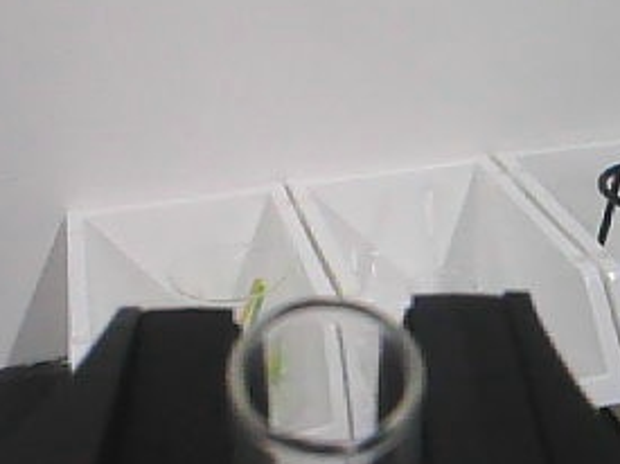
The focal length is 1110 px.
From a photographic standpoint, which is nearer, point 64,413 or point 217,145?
point 64,413

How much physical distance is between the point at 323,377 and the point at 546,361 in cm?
2.1

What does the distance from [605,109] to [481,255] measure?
0.495 ft

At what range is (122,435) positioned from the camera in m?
0.097

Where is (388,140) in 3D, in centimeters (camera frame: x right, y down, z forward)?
(5.8, -6.7, 81.4)

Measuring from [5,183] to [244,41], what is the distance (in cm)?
18.9

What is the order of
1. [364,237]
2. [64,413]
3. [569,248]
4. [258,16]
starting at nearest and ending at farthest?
[64,413]
[569,248]
[258,16]
[364,237]

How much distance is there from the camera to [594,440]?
94 mm

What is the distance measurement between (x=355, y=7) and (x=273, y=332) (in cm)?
67.1

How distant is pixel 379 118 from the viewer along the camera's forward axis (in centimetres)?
80.4

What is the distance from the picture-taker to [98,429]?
9.3 cm

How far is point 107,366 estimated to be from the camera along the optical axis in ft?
0.342

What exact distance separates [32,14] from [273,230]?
21.6 centimetres

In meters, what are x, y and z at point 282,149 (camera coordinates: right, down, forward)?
(-0.019, -0.059, 0.798)

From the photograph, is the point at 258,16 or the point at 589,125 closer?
the point at 258,16

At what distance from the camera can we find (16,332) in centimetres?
81.2

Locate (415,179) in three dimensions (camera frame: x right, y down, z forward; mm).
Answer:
(79, -39, 821)

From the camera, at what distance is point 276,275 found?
74.2 cm

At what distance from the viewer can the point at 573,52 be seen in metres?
0.816

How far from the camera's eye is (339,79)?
784mm

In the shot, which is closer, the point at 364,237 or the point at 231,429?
the point at 231,429

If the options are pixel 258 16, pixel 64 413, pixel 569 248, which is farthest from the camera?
pixel 258 16
